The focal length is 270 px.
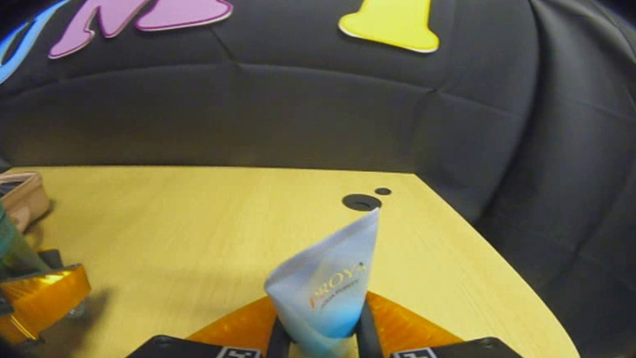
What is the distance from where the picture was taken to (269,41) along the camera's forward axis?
1.067 feet

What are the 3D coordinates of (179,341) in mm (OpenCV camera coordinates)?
(-51, 65, 66)

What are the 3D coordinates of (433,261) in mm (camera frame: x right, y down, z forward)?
(127, 101, 250)

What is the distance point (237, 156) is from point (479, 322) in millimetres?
442

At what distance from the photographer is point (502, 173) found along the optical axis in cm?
53.0

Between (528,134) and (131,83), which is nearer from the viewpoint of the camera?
(131,83)

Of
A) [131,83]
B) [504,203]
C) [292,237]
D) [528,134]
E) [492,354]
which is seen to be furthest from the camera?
[504,203]

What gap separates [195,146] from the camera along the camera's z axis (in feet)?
1.371

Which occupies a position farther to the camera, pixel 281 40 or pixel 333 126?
pixel 333 126

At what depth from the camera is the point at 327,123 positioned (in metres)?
0.424

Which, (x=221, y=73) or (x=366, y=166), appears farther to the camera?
(x=366, y=166)

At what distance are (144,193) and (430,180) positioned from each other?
1.763ft

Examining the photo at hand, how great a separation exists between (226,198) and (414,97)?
353mm

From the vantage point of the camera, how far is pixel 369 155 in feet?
1.550

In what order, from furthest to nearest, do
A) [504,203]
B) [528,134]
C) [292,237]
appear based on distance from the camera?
[504,203]
[528,134]
[292,237]

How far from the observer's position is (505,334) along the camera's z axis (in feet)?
0.473

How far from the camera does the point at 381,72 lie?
37.5 centimetres

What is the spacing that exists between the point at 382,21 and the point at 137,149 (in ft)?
1.588

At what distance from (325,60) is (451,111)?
0.254 m

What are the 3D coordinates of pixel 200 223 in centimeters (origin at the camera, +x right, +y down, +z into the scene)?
(-13.3, 5.5, 26.7)

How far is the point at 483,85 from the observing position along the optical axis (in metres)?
0.395

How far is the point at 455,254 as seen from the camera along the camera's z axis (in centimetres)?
26.5

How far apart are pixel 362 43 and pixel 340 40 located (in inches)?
1.36
